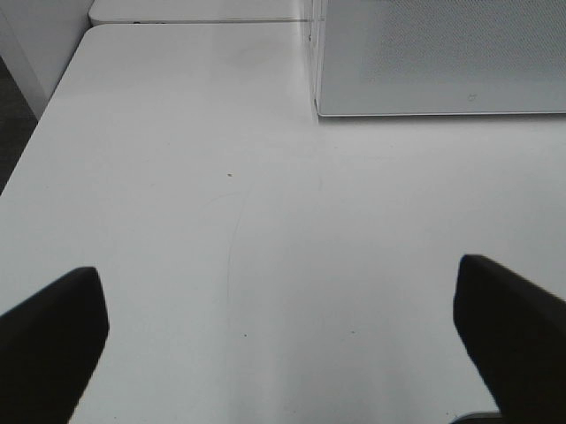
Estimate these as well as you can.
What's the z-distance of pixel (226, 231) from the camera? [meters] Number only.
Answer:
0.433
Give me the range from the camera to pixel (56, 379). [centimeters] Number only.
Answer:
9.7
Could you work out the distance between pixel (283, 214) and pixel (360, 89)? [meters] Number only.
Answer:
0.169
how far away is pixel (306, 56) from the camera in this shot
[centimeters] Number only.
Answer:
62.9
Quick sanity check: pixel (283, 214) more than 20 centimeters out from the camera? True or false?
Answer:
True.
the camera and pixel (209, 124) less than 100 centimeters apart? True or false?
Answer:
True.
